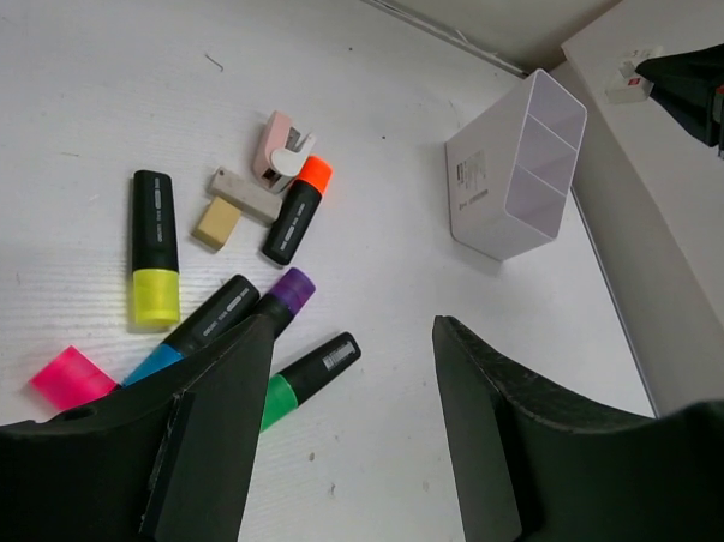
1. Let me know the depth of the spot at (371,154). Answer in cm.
47.8 cm
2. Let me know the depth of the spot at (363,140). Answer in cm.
47.7 cm
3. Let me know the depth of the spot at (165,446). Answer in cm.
7.3 cm
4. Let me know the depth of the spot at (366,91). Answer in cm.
51.1 cm
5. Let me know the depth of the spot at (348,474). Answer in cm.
33.8 cm
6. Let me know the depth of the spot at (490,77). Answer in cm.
71.7 cm
